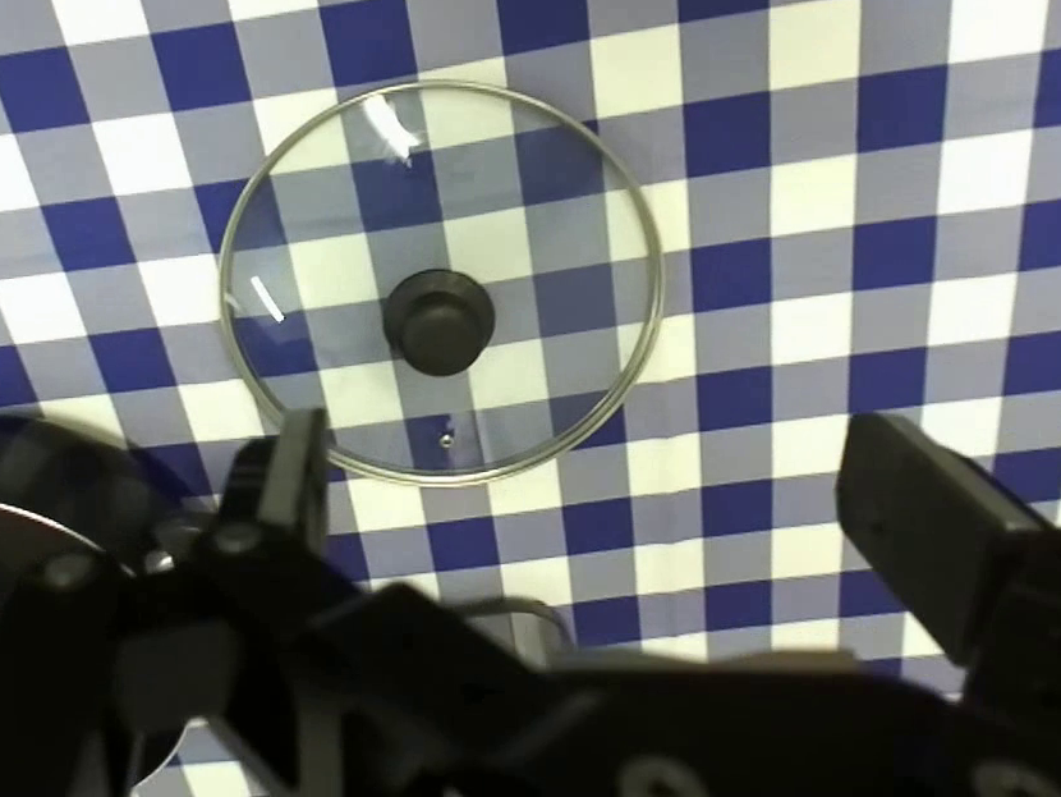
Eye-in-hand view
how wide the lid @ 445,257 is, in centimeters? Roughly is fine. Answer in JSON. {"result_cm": 25}
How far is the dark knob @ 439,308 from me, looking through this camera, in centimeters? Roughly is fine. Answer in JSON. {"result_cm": 47}
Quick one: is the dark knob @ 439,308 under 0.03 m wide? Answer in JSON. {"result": false}
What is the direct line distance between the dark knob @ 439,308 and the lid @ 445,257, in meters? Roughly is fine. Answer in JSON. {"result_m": 0.06}
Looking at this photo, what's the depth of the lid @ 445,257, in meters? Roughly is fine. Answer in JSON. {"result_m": 0.52}
